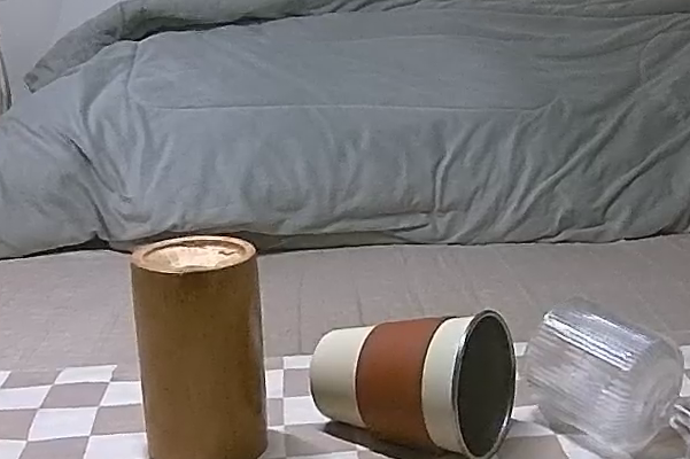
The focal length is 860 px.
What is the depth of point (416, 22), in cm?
129.8
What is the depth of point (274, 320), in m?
0.915
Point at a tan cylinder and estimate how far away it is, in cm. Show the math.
Location: (191, 285)
Edges: (140, 359), (262, 351)
Size in the image = √((262 − 140)² + (359 − 351)²) = 122 px
Real size ≈ 6.6 cm
Depth = focal length × real size / size in the image = 860 × 6.6 / 122 = 46.5 cm
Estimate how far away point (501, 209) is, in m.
1.133
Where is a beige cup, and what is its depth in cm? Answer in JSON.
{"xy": [427, 383], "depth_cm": 44.6}
